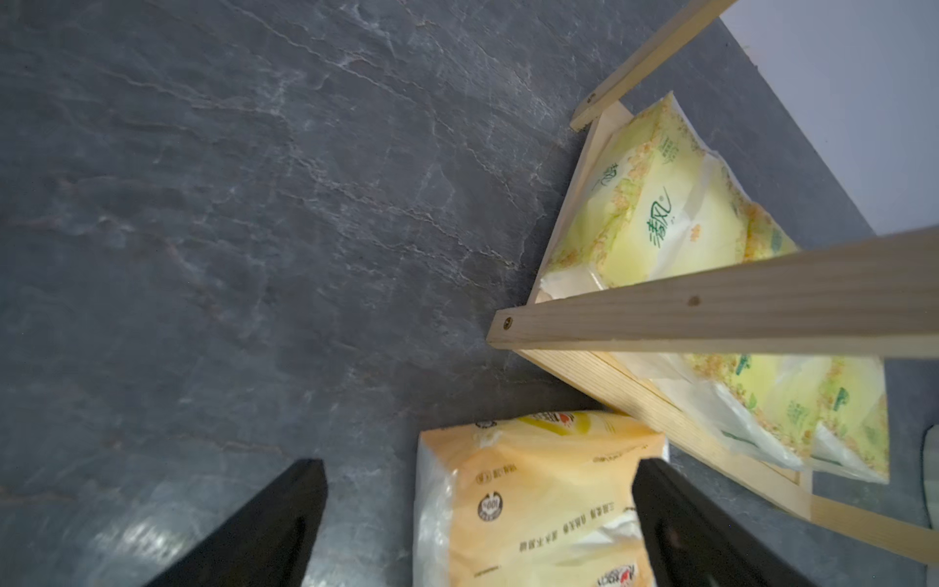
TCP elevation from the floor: 7.9 cm.
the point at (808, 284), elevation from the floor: 13.9 cm.
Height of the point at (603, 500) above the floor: 3.9 cm.
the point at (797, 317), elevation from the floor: 13.7 cm.
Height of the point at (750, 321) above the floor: 12.9 cm.
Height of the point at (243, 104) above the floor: 0.0 cm.
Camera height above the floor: 17.1 cm.
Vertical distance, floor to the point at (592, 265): 6.1 cm.
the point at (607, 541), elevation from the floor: 3.7 cm.
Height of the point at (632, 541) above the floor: 3.7 cm.
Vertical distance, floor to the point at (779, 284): 13.4 cm.
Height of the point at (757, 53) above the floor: 0.0 cm.
